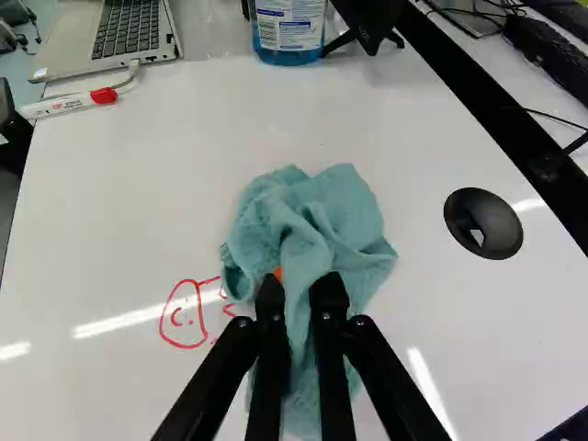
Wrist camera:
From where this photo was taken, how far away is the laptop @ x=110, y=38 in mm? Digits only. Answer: 339
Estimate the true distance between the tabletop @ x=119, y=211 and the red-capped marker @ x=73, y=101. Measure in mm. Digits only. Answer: 202
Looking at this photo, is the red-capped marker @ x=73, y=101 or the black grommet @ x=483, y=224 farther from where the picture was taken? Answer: red-capped marker
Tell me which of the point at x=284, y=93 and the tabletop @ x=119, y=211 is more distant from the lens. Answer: point at x=284, y=93
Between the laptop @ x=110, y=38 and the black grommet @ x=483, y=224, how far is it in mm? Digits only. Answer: 603
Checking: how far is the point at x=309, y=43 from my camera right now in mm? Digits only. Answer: 321
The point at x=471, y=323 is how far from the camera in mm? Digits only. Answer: 201
